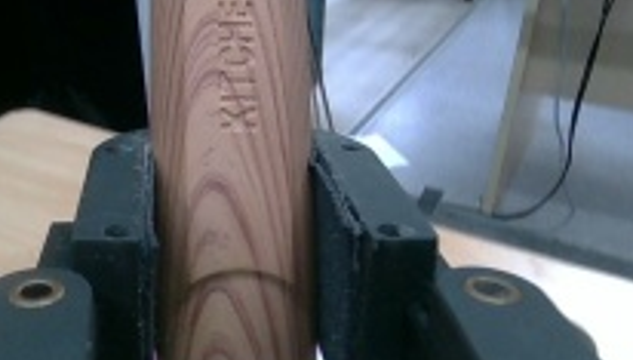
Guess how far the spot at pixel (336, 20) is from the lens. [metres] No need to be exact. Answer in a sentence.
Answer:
From where the picture was taken, the spot at pixel (336, 20) is about 3.0 m away.
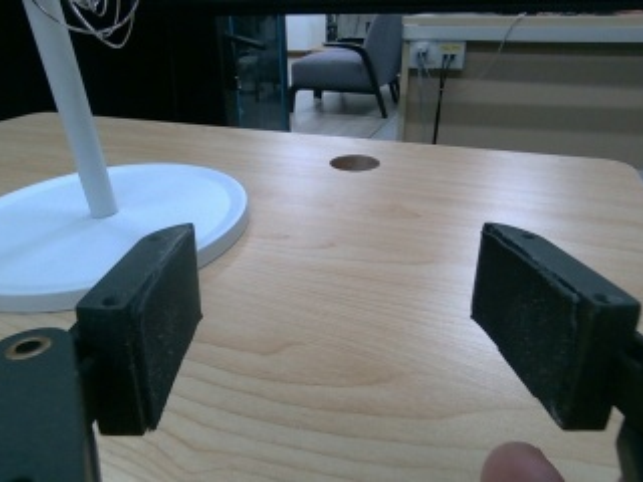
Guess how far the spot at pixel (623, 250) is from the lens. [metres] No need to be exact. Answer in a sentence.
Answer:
From where the picture was taken, the spot at pixel (623, 250) is about 0.3 m away.
